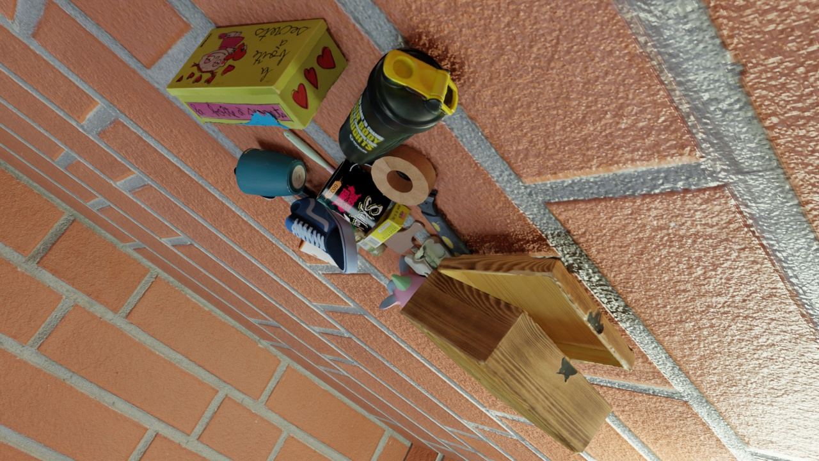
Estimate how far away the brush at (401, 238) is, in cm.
108.4
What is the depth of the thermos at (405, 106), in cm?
72.1
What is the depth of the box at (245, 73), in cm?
76.2
